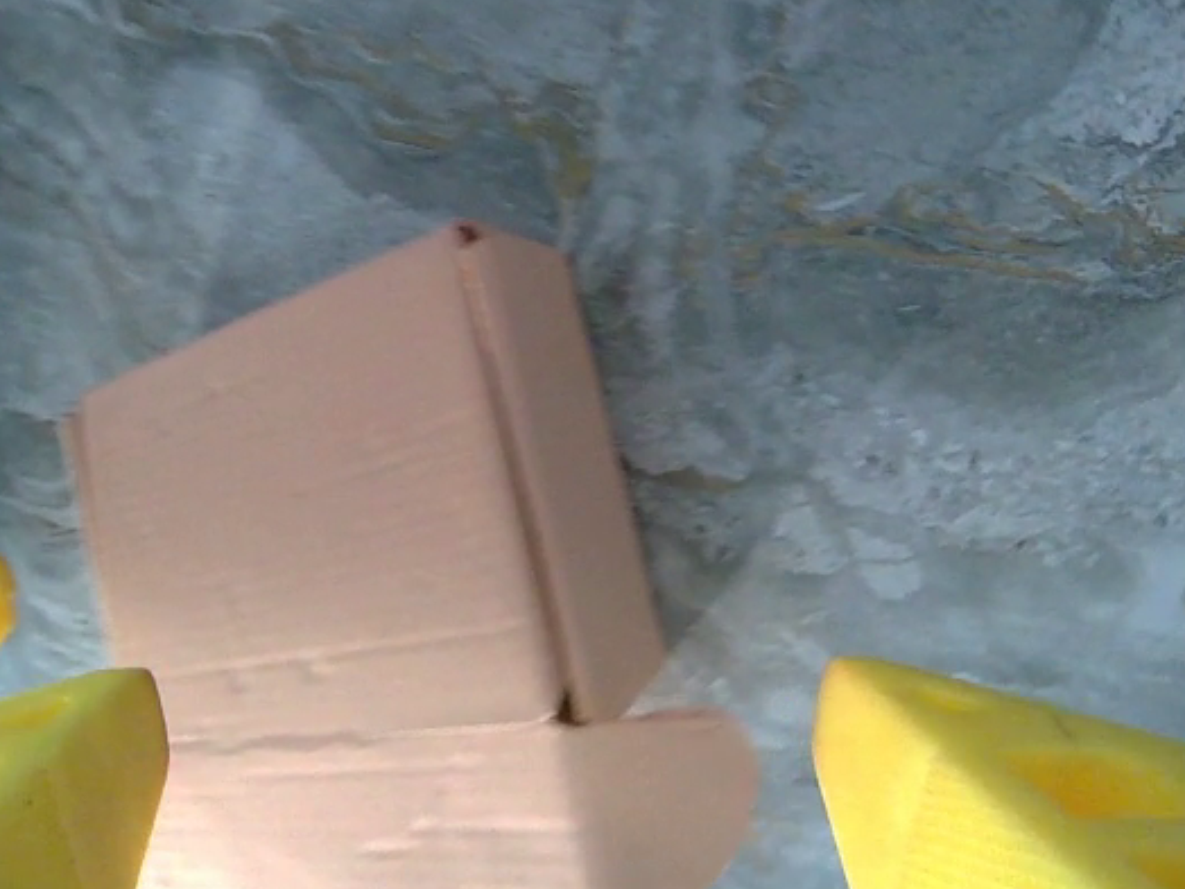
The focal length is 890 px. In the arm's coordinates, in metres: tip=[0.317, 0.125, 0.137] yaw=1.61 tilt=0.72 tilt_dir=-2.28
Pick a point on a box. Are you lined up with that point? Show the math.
Box: pixel (365, 539)
Where the gripper would land if it went straight down: (782, 541)
Error right in the picture ≈ -0.076 m
Error up in the picture ≈ 0.003 m
Picture right, in the arm's axes = (cos(yaw), sin(yaw)) = (cos(1.61), sin(1.61)) = (-0.039, 0.999)
Picture up, in the arm's axes = (-sin(yaw), cos(yaw)) = (-0.999, -0.039)
Move = error right × picture right + error up × picture up = -0.076 × (-0.039, 0.999) + 0.003 × (-0.999, -0.039) = (0.000, -0.076) m
Goal = tip + move = (0.317, 0.125) + (0.000, -0.076) = (0.317, 0.049) m
Distance to move = √(0.000² + (-0.076)²) = 0.076 m
Lined up (within 0.02 m)? 0.076 ≥ 0.02, so no
